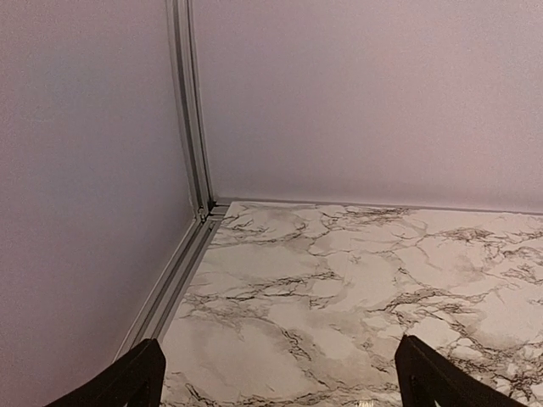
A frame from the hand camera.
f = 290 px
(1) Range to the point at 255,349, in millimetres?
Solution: about 243 mm
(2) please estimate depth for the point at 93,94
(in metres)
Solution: about 0.226 m
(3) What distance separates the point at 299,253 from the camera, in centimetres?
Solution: about 36.0 cm
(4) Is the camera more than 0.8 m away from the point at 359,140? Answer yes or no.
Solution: no
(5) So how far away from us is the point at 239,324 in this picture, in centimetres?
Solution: about 26.9 cm
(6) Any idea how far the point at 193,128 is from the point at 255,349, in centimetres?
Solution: about 34.6 cm
